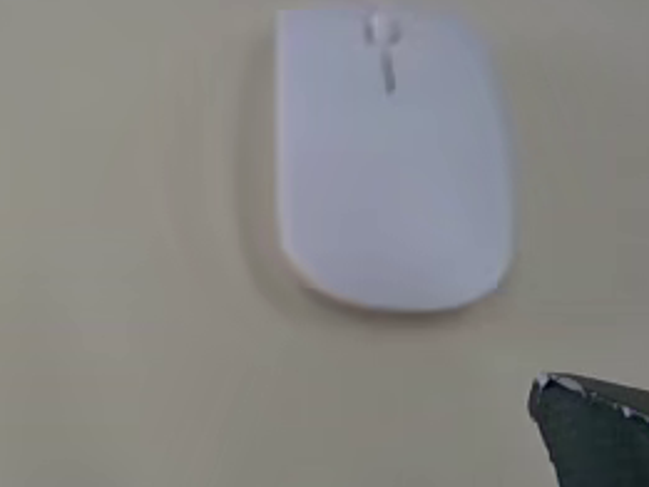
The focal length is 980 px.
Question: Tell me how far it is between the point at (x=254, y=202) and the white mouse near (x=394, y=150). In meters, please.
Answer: 0.039

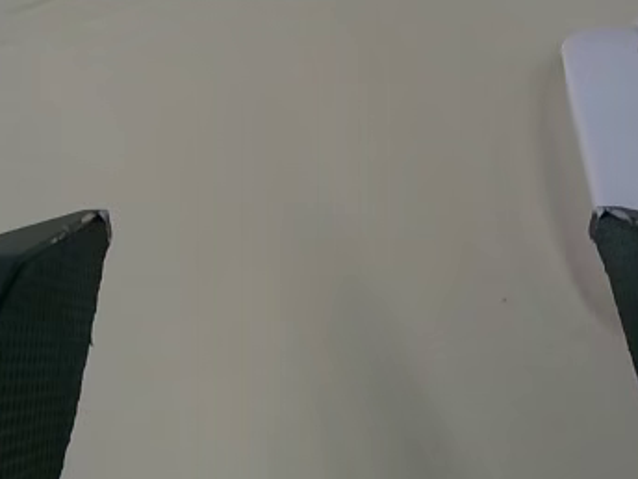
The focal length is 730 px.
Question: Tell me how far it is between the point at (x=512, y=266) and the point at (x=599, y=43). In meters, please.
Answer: 0.101

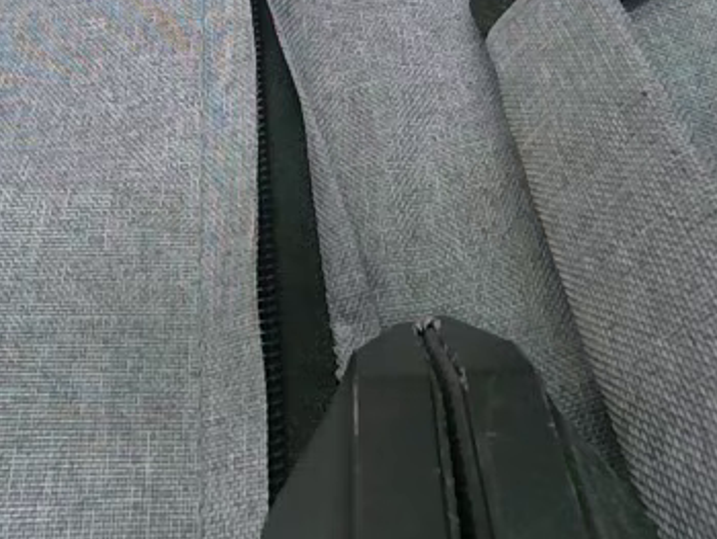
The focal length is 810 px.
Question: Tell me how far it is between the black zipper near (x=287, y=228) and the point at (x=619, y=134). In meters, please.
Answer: 0.045

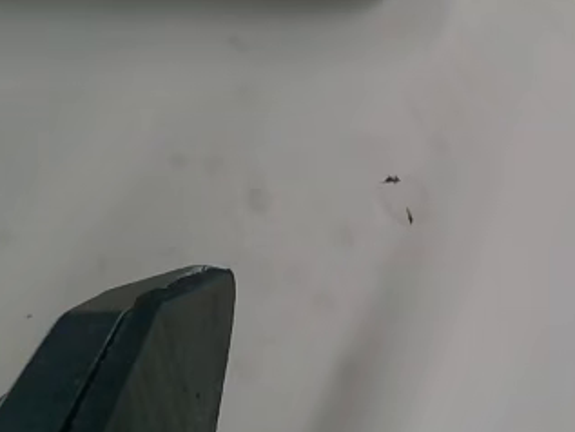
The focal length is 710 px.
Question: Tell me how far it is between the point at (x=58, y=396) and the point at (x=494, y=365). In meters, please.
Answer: 0.158

